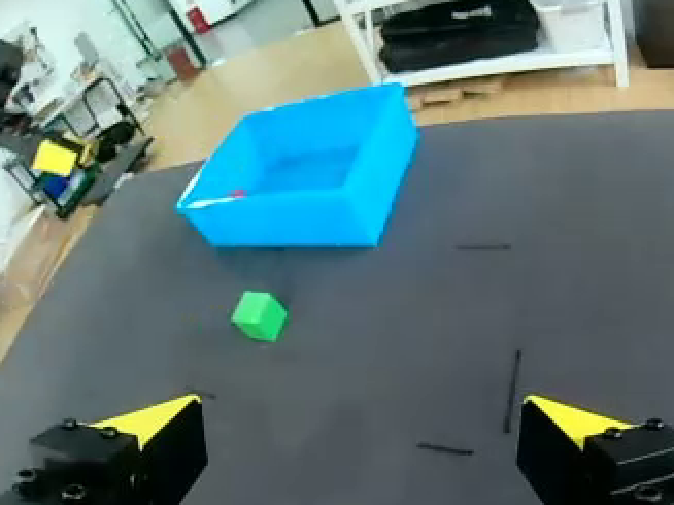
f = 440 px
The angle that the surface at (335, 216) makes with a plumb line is 4 deg.
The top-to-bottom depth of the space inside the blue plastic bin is 3 inches.
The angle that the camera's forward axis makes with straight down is 49 deg.
